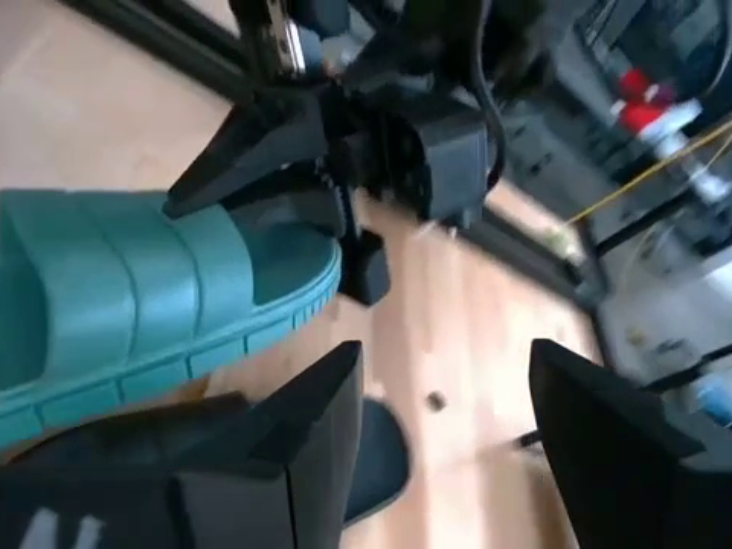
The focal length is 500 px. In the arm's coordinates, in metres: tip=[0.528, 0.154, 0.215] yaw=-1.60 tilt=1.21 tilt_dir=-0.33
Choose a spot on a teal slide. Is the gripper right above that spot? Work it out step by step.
Teal slide: pixel (109, 290)
Spot straight below the gripper: below the image
Gap right in the image ≈ -0.066 m
Gap up in the image ≈ 0.039 m
Image right, in the arm's axes = (cos(yaw), sin(yaw)) = (cos(-1.60), sin(-1.60)) = (-0.029, -1.000)
Image up, in the arm's axes = (-sin(yaw), cos(yaw)) = (1.000, -0.029)
Move = gap right · image right + gap up · image up = -0.066 · (-0.029, -1.000) + 0.039 · (1.000, -0.029) = (0.041, 0.065) m
Goal = tip + move = (0.528, 0.154) + (0.041, 0.065) = (0.569, 0.219) m
Length of the move = √(0.041² + 0.065²) = 0.077 m
Lined up (within 0.02 m)? 0.077 ≥ 0.02, so no
